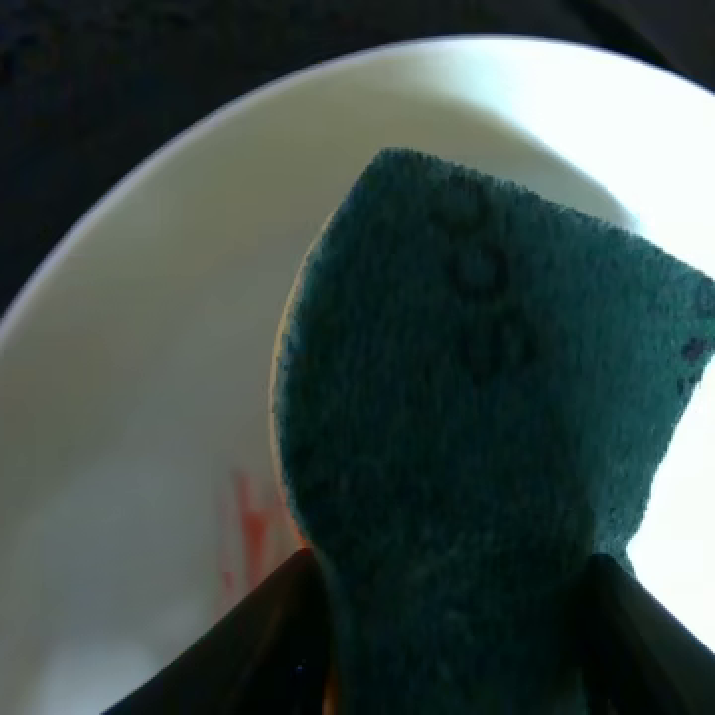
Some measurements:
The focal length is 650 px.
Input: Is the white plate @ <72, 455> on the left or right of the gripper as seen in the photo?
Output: left
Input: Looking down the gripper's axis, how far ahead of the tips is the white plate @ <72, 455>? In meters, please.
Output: 0.013 m
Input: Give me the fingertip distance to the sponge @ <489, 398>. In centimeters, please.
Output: 3.2 cm
